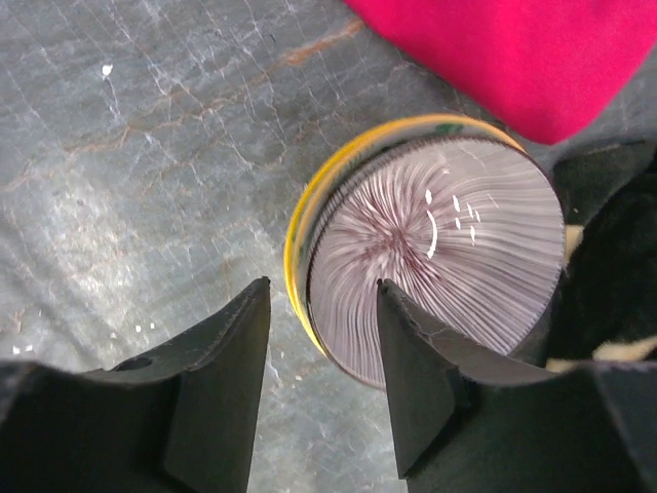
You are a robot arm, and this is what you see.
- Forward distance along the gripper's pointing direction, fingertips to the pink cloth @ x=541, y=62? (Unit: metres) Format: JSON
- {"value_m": 0.105}
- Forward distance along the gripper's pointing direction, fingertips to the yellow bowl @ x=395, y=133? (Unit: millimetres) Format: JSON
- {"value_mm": 50}
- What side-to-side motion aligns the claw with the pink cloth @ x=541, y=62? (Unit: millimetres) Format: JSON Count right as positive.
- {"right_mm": 103}
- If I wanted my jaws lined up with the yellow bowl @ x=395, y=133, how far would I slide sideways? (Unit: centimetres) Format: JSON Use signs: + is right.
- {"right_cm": 2.8}
